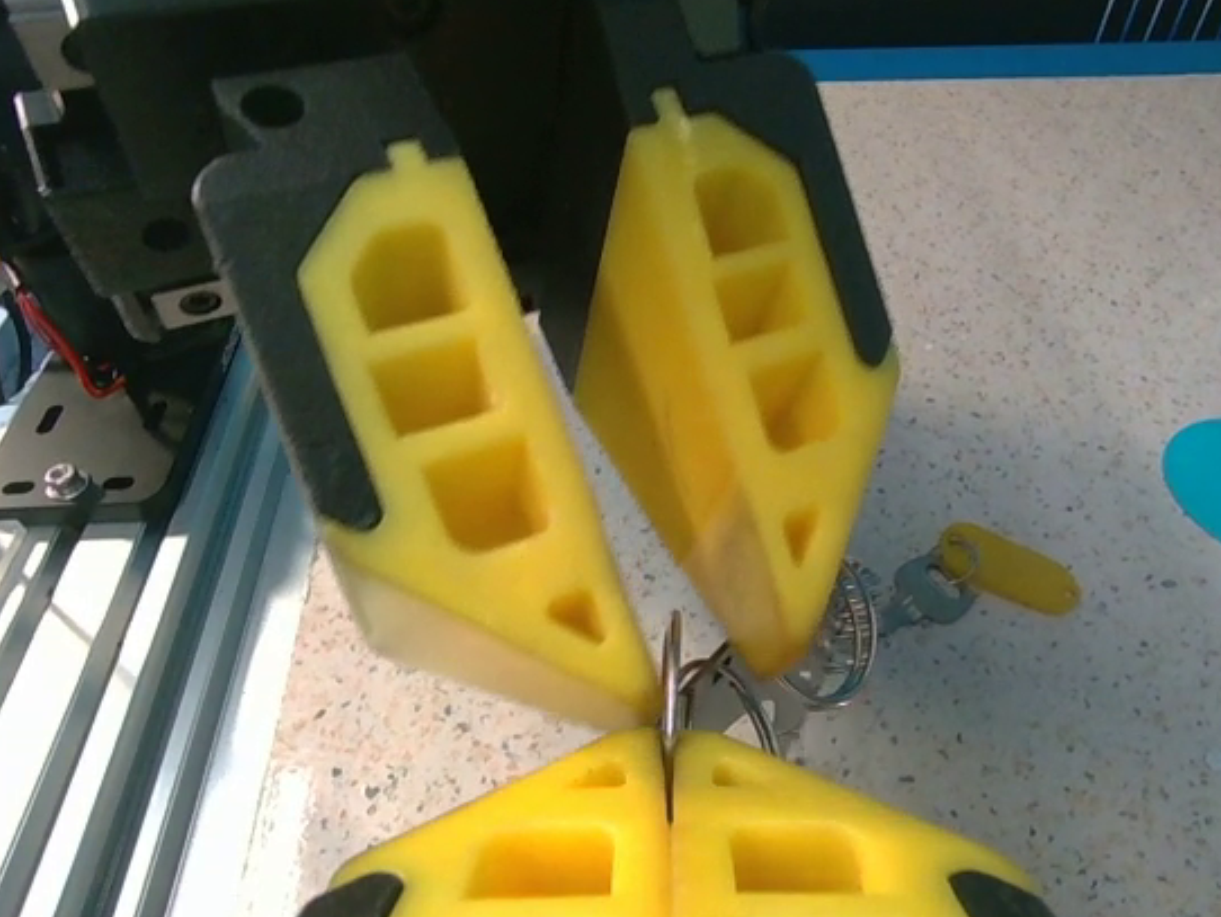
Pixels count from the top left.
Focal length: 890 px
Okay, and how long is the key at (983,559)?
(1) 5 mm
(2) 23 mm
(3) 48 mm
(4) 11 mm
(3)
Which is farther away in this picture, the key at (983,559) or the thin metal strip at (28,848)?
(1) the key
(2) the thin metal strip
(1)
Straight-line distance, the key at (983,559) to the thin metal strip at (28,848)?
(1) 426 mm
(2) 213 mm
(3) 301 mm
(3)
